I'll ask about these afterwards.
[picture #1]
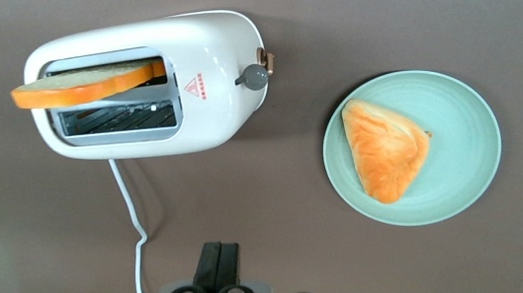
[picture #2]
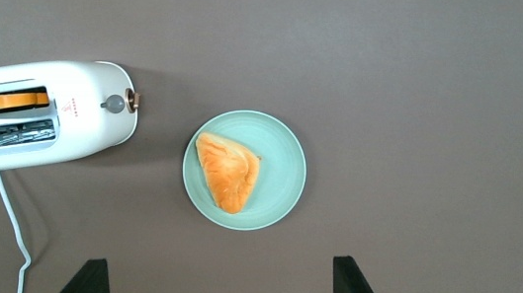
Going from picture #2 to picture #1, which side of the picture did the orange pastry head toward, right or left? Right
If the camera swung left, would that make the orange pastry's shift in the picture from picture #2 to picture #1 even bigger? Yes
